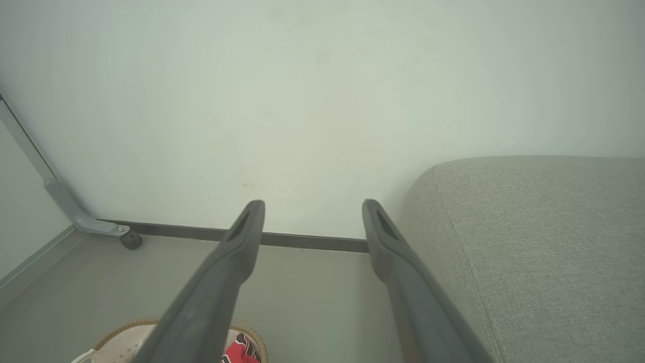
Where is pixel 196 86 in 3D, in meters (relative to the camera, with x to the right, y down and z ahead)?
(-0.249, -0.225, 0.485)

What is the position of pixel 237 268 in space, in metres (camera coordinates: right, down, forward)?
(-0.028, 0.022, 0.081)

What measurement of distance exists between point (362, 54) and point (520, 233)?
335 mm

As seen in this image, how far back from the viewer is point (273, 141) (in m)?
0.525

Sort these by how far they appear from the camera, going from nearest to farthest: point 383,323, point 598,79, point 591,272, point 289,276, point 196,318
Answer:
point 196,318 < point 591,272 < point 598,79 < point 383,323 < point 289,276

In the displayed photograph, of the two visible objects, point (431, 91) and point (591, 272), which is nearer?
point (591, 272)

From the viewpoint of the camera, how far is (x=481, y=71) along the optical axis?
0.375 metres

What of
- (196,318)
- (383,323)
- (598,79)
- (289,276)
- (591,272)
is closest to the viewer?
(196,318)

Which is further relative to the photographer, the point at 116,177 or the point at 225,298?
the point at 116,177

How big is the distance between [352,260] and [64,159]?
86.1cm

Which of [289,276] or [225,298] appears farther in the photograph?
[289,276]

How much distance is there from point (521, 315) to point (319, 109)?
41.2 centimetres

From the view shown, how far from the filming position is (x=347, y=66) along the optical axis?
41.1cm

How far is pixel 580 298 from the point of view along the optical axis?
0.182 meters

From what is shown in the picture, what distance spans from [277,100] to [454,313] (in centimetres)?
47.7

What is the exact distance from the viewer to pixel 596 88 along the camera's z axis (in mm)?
351

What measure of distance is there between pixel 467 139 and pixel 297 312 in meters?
0.493

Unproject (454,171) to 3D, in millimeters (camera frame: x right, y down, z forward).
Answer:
(199, -44, 376)

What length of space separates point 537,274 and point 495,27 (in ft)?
1.109

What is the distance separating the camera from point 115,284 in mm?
656

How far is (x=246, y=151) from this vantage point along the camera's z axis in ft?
1.814

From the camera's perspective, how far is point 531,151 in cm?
42.9

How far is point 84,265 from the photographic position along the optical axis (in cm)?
71.8
